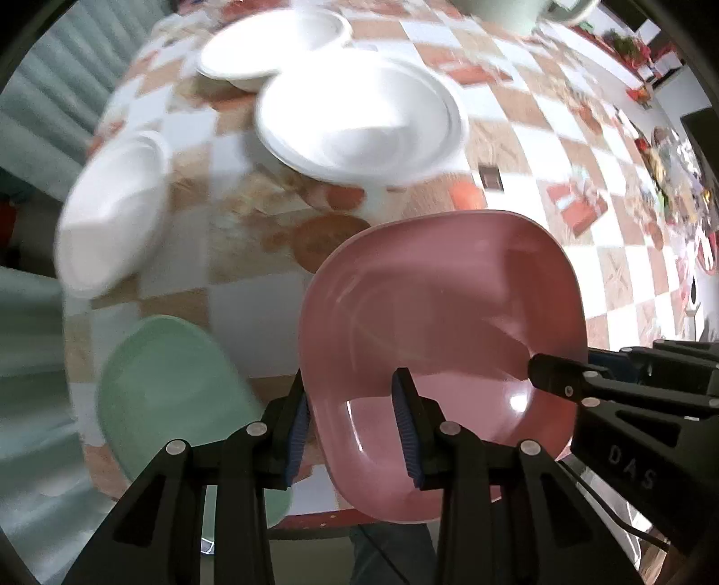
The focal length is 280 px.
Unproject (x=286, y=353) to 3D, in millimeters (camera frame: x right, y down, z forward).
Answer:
(-41, 29, 164)

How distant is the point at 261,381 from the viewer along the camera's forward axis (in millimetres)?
162

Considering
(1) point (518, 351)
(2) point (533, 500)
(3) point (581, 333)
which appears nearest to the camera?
(2) point (533, 500)

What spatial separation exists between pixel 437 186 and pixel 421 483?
180mm

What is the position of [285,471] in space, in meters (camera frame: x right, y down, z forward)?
(-0.019, 0.046, 0.065)

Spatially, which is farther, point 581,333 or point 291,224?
point 291,224

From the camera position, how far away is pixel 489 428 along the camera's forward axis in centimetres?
13.3

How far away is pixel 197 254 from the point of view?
0.546 feet

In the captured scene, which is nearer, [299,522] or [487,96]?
[299,522]

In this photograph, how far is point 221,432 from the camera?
156 millimetres

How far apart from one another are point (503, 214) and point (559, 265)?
0.149 ft

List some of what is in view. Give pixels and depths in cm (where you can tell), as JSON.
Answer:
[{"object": "mint green plate", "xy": [170, 397], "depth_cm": 15.5}, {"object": "white bowl", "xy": [111, 212]}, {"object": "pale green vessel", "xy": [509, 13]}]

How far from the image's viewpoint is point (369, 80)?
0.17 metres

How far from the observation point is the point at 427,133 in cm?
16.9

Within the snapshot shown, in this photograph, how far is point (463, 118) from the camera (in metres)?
0.14

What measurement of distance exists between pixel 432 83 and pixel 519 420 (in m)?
0.23

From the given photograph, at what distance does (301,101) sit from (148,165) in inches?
5.74

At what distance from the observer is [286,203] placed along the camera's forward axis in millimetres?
172
